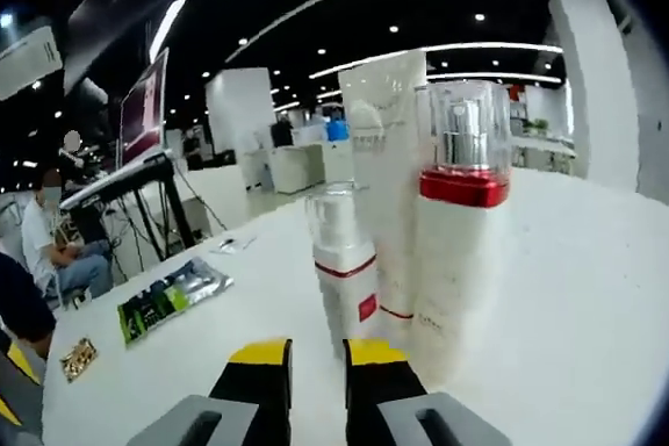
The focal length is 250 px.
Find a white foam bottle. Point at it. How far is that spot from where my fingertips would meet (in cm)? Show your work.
Where the fingertips would meet: pixel (337, 332), depth ≈ 12.8 cm
White foam bottle: pixel (344, 253), depth ≈ 11.9 cm
Ahead = object depth − fingertip depth = 11.9 − 12.8 = -0.9 cm
Right of the fingertips ≈ 0.2 cm
Down from the fingertips ≈ -4.5 cm
Total distance = √(ahead² + right² + down²) = √((-0.9)² + 0.2² + (-4.5)²) = 4.6 cm
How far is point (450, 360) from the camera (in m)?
0.112
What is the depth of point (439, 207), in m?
0.089
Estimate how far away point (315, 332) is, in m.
0.191
